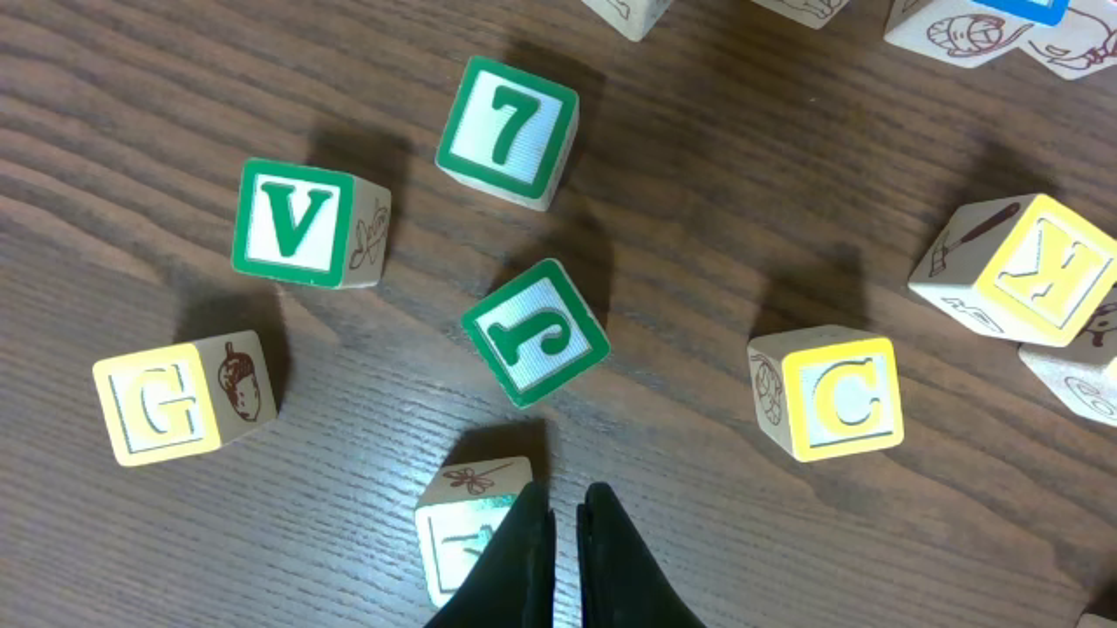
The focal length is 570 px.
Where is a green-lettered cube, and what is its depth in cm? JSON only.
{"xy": [513, 114], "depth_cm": 14.4}
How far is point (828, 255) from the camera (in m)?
0.176
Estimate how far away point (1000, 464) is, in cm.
18.0
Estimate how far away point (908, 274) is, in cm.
17.5
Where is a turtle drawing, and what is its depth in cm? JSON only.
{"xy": [967, 35], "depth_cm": 15.4}
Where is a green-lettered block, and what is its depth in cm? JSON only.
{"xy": [536, 334], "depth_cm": 14.9}
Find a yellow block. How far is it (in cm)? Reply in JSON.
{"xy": [840, 375], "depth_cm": 14.8}
